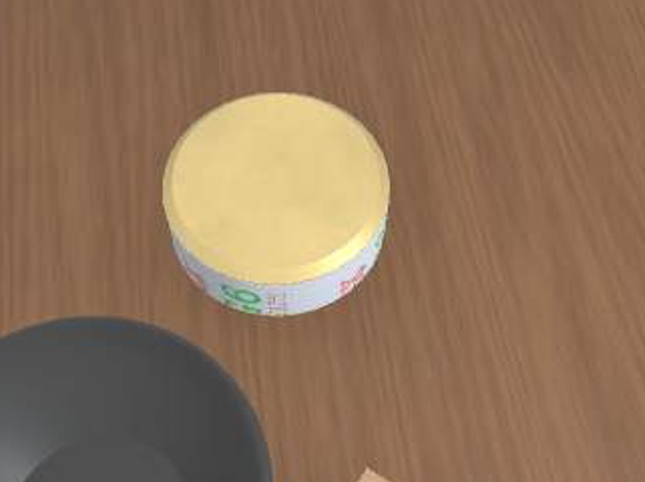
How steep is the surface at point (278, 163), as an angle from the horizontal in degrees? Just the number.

0

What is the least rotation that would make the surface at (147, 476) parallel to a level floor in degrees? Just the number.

0

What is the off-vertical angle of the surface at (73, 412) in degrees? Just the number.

45

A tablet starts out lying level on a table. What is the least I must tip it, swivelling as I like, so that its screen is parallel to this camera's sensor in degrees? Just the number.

29

